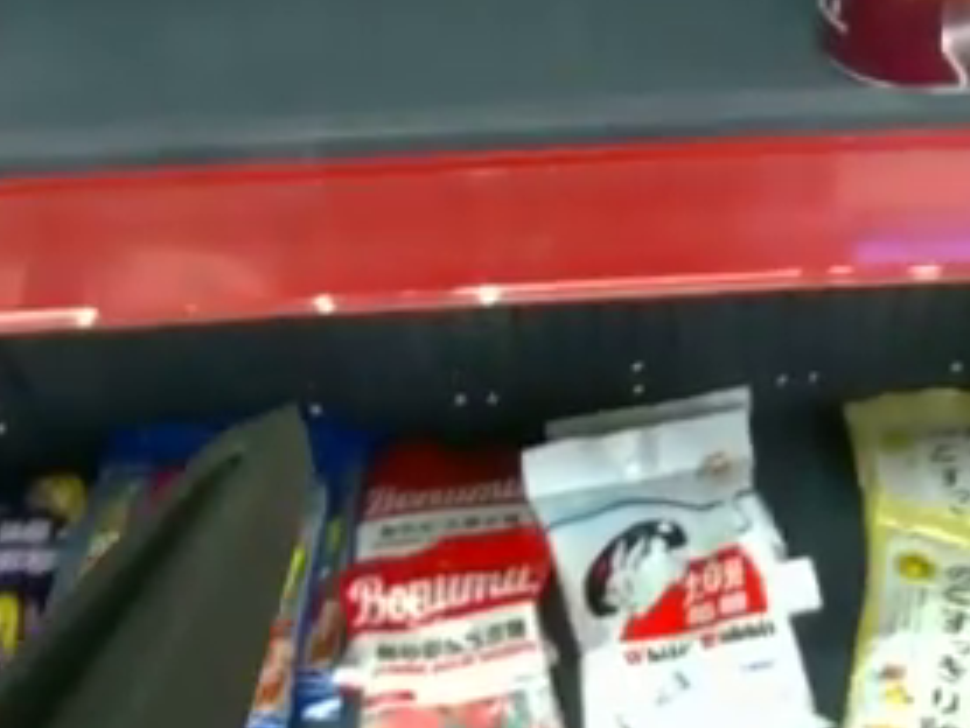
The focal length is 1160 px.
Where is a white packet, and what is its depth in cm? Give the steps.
Pixel: (642, 491)
Endpoints: (572, 625), (772, 573)
Span in pixels = sqrt((772 - 572)^2 + (625 - 573)^2) = 207 px
Actual span ≈ 11.7 cm
Distance from the camera = focal length * actual span / span in pixels = 1160 * 11.7 / 207 = 65.6 cm
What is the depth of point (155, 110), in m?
0.314
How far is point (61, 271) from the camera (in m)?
0.304
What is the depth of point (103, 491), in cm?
72.6
